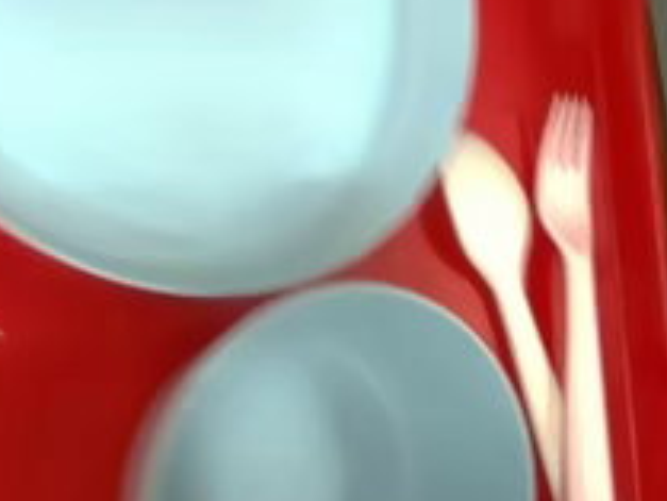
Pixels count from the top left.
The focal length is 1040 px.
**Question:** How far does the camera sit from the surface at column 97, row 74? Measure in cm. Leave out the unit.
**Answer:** 29.3

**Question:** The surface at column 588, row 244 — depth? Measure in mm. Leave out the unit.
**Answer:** 370

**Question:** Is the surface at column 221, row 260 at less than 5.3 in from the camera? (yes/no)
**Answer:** No

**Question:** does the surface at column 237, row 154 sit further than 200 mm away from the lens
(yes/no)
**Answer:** Yes

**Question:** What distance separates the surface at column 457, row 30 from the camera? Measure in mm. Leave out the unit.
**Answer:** 337

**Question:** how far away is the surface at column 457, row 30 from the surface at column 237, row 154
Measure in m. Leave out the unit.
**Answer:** 0.085

